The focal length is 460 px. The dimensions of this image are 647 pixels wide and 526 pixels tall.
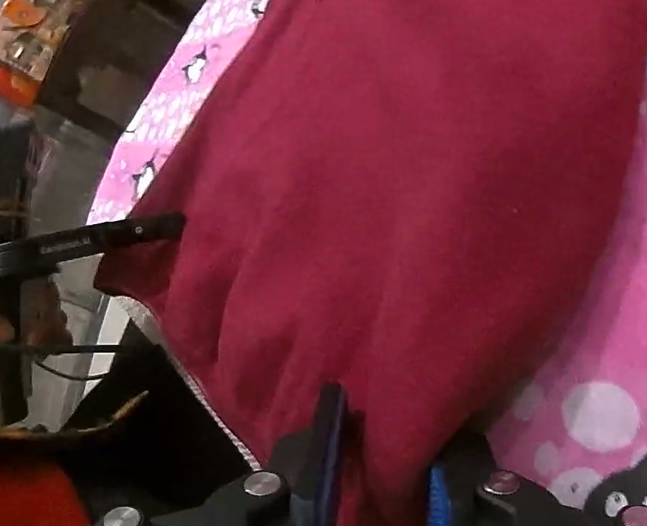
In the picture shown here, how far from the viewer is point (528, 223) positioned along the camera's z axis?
9.8cm

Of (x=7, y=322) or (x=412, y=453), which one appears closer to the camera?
(x=412, y=453)

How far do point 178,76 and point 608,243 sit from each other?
0.515 m

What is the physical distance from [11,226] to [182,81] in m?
0.297

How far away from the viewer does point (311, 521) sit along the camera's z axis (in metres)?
0.069

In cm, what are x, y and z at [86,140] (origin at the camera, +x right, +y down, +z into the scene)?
(-132.2, -67.4, 223.8)

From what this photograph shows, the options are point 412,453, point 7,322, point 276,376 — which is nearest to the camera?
point 412,453

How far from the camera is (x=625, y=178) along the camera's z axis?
99mm

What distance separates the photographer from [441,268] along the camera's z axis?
0.104 m

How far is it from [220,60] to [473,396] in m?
0.441

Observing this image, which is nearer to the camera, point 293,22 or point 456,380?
point 456,380

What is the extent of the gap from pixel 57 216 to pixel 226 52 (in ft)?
7.387

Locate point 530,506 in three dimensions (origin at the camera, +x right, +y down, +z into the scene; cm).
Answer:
(3.4, 4.1, 6.4)

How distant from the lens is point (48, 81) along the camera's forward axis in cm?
170.4

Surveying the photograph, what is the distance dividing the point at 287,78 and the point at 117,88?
2351 millimetres

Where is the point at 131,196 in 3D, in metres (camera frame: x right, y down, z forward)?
(-0.197, -0.067, 0.439)

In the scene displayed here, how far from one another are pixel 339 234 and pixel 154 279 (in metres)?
0.148

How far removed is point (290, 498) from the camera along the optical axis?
2.92 inches

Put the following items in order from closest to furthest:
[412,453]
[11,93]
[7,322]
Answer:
[412,453], [7,322], [11,93]

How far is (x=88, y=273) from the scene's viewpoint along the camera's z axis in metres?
2.328

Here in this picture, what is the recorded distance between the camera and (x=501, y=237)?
9.9 centimetres

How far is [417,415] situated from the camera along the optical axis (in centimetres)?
9.5
